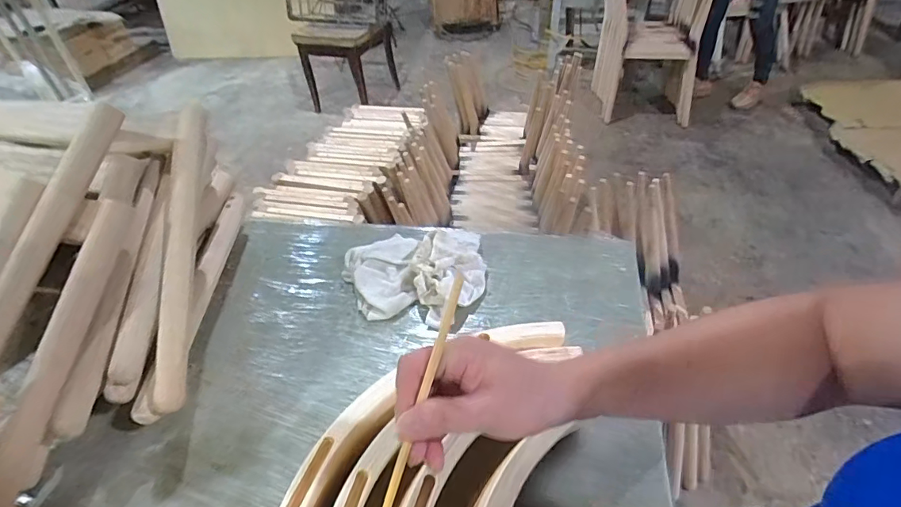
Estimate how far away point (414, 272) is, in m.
0.729
